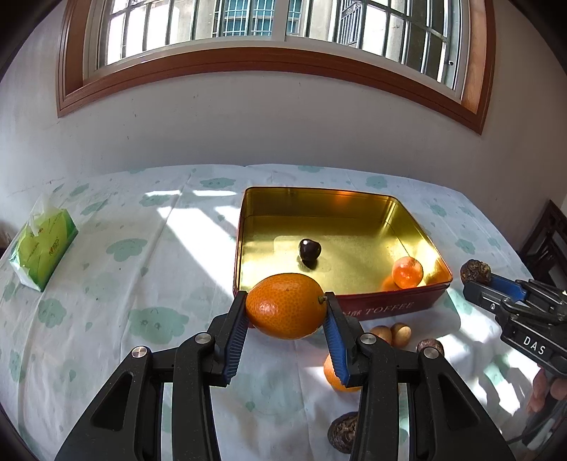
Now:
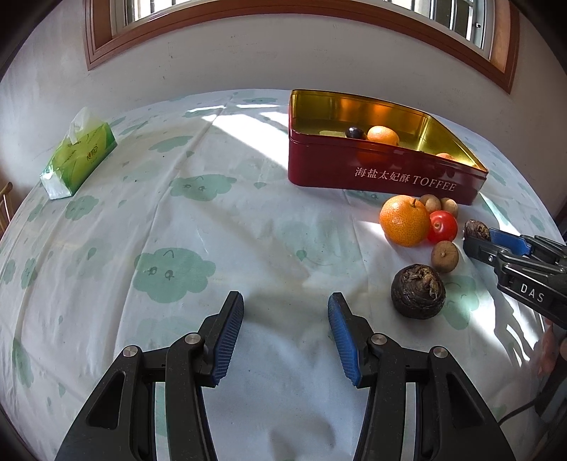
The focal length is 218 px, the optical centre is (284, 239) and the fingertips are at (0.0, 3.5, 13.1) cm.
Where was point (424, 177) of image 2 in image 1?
[377, 307]
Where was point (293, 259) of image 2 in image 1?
[243, 410]
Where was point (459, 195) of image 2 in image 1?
[418, 306]
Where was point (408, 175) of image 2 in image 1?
[359, 310]
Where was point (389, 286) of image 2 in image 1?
[326, 432]
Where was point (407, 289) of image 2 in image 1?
[338, 439]
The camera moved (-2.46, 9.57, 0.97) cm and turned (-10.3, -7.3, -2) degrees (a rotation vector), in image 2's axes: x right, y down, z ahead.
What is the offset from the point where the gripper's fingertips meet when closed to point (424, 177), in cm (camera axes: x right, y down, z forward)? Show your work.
In image 1: (377, 307)
Lens distortion: too large to triangulate
Depth by eye ≈ 17.4 cm
Right of the camera ≈ 13.6 cm
Down from the camera ≈ -6.0 cm
Offset = (right, down, depth) − fingertips = (13.6, -6.0, 17.4) − (0.0, 3.5, 13.1) = (13.6, -9.5, 4.3) cm
Would the fingertips close on that exact spot? no
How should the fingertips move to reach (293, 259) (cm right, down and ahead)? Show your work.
In image 1: (243, 410)
Lens distortion: too large to triangulate
Depth by eye ≈ 14.7 cm
Right of the camera = (x − centre x) × depth / focal length = (293 − 284) × 14.7 / 218 = 0.6 cm
Down from the camera = (y − centre y) × depth / focal length = (259 − 239) × 14.7 / 218 = 1.3 cm
Offset = (right, down, depth) − fingertips = (0.6, 1.3, 14.7) − (0.0, 3.5, 13.1) = (0.6, -2.2, 1.6) cm
Would the fingertips close on that exact spot? no
